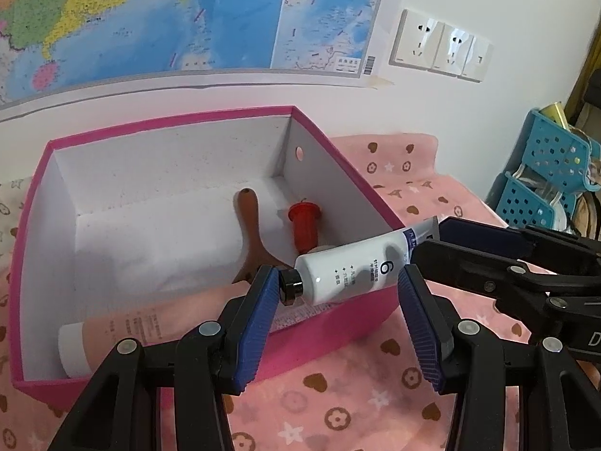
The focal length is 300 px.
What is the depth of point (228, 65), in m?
0.291
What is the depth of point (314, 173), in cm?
32.4
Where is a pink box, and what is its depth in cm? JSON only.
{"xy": [172, 123], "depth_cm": 26.1}
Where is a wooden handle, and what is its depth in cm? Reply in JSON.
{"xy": [248, 219], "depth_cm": 31.0}
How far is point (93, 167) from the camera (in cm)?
23.0
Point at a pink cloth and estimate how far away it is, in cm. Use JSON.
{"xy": [339, 410], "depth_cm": 19.2}
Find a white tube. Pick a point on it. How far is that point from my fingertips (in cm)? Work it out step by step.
Where the fingertips would meet: pixel (339, 272), depth ≈ 13.1 cm
White tube: pixel (353, 271), depth ≈ 12.9 cm
Ahead = object depth − fingertip depth = 12.9 − 13.1 = -0.2 cm
Right of the fingertips ≈ 0.6 cm
Down from the fingertips ≈ -0.1 cm
Straight-line distance = √(ahead² + right² + down²) = √((-0.2)² + 0.6² + (-0.1)²) = 0.6 cm
